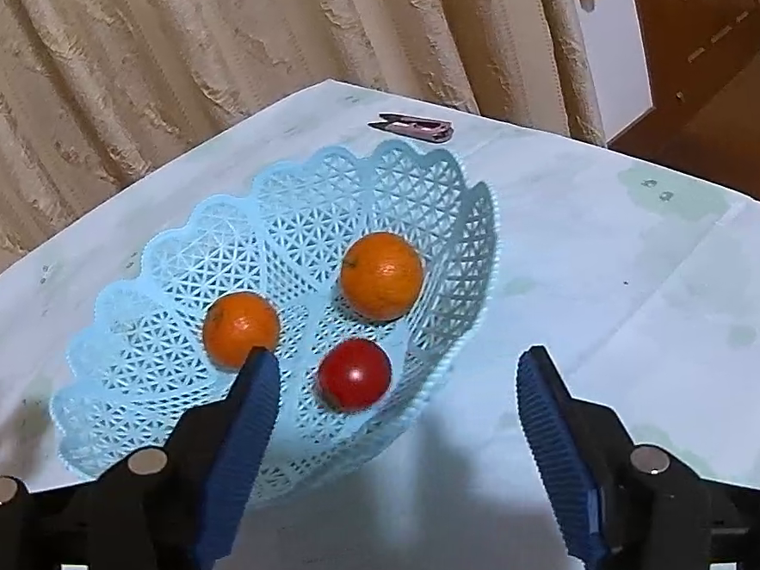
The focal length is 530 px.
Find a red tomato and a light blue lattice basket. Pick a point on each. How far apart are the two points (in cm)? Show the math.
Red tomato: at (354, 374), depth ≈ 19.4 cm
Light blue lattice basket: at (277, 242), depth ≈ 29.9 cm
Offset in the image plane ≈ 7.0 cm
Depth offset = 29.9 − 19.4 = 10.5 cm
Straight-line distance = √(offset in the image plane² + depth offset²) = √(7.0² + 10.5²) = 12.6 cm
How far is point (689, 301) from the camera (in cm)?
18.8
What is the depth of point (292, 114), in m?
0.538
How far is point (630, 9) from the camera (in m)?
1.250
